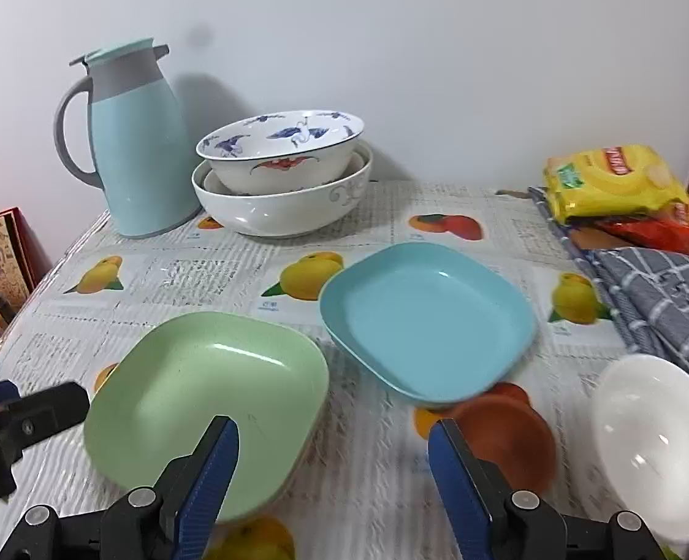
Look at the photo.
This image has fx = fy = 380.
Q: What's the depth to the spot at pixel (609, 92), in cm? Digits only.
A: 39.7
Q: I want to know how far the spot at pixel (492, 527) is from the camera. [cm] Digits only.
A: 6.2
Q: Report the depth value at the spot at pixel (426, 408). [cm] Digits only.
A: 22.6
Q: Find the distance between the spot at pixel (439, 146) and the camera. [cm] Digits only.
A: 48.5
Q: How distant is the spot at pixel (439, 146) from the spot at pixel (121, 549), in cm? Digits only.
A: 52.4
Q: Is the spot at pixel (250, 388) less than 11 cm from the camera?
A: no
